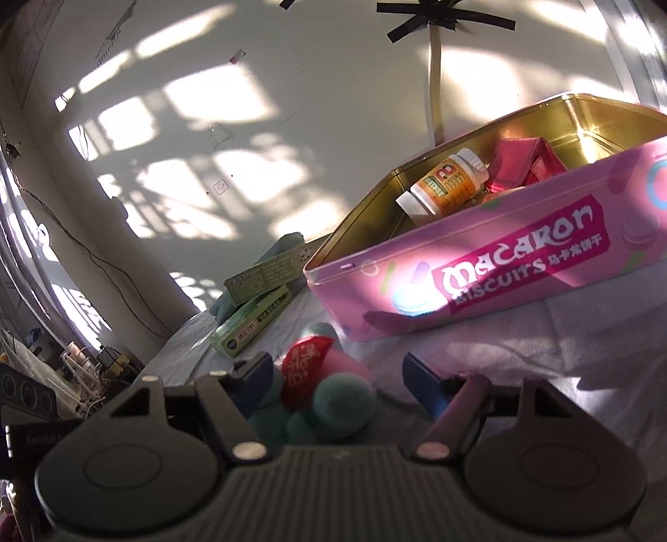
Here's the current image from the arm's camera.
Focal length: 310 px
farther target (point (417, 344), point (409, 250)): point (417, 344)
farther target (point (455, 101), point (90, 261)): point (90, 261)
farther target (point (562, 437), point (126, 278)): point (126, 278)
